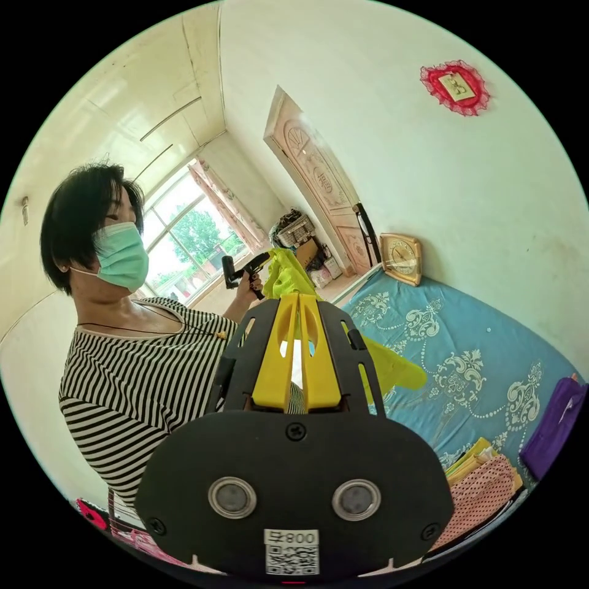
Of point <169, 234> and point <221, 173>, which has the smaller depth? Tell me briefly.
Going with point <221, 173>.
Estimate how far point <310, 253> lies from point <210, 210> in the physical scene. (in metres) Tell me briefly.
2.21 metres or so.
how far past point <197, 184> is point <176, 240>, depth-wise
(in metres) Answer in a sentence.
My estimate is 0.51 metres.
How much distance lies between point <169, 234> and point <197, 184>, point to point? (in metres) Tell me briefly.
Best guess: 1.21 metres.
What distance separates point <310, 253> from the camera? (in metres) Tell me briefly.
Estimated at 2.87 metres.
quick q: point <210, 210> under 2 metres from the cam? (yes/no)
no
